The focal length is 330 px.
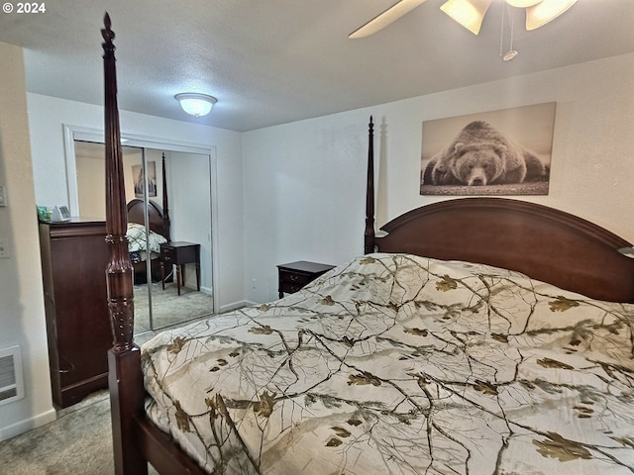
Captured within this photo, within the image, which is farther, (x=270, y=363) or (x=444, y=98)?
(x=444, y=98)

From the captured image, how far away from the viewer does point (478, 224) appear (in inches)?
96.5

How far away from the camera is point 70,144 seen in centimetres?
288

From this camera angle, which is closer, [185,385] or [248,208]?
[185,385]

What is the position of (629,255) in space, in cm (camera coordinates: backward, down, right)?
(-191, 11, 181)

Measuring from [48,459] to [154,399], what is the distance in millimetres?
1018

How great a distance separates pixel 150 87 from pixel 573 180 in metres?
3.07

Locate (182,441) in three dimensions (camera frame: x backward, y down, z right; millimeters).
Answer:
(-1300, 809, -531)

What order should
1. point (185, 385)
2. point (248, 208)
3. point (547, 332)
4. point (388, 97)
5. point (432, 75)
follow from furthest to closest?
point (248, 208) > point (388, 97) > point (432, 75) > point (547, 332) > point (185, 385)

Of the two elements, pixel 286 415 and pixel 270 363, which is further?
pixel 270 363

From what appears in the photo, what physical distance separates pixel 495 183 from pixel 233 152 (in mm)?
3052

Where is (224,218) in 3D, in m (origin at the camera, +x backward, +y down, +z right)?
(-4.16, -0.24, -1.17)

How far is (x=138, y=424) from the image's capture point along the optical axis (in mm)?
1483

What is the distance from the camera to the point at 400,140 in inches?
113

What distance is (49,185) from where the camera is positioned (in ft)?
9.12

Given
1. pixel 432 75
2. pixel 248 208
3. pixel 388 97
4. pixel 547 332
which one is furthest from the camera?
pixel 248 208

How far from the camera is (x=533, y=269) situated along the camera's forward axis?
2246 millimetres

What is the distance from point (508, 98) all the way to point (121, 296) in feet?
8.82

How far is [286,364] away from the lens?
1.43 meters

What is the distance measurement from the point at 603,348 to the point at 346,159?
239 cm

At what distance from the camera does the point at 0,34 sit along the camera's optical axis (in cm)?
176

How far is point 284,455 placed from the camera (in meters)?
1.01

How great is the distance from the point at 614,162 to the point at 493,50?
3.34 ft
